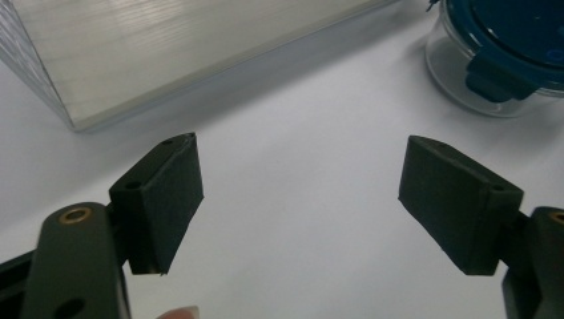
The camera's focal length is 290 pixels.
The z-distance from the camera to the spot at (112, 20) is 25.8 centimeters.
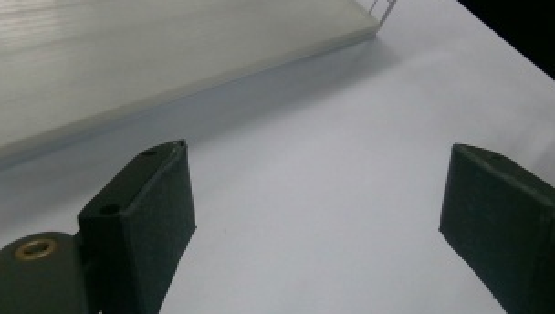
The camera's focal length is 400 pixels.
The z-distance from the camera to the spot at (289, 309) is 22.4 centimeters.
